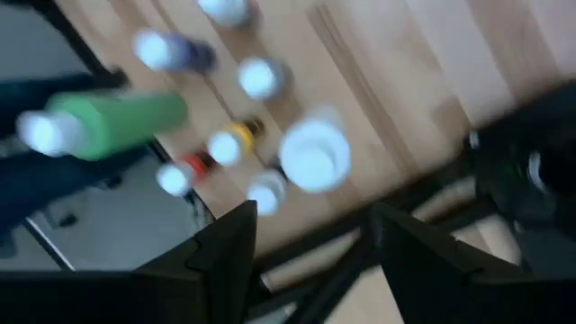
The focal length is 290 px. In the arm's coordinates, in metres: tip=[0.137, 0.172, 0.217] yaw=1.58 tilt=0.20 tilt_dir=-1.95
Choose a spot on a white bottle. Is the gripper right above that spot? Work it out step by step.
White bottle: at (315, 147)
Going straight down, the gripper lands at: (328, 160)
Gap right in the picture ≈ -0.009 m
Gap up in the picture ≈ 0.007 m
Picture right, in the arm's axes = (cos(yaw), sin(yaw)) = (cos(1.58), sin(1.58)) = (-0.009, 1.000)
Picture up, in the arm's axes = (-sin(yaw), cos(yaw)) = (-1.000, -0.009)
Move = gap right × picture right + gap up × picture up = -0.009 × (-0.009, 1.000) + 0.007 × (-1.000, -0.009) = (-0.007, -0.009) m
New position = tip + move = (0.137, 0.172) + (-0.007, -0.009) = (0.130, 0.163) m
Distance to move = √((-0.007)² + (-0.009)²) = 0.011 m
Lined up (within 0.02 m)? 0.011 < 0.02, so yes
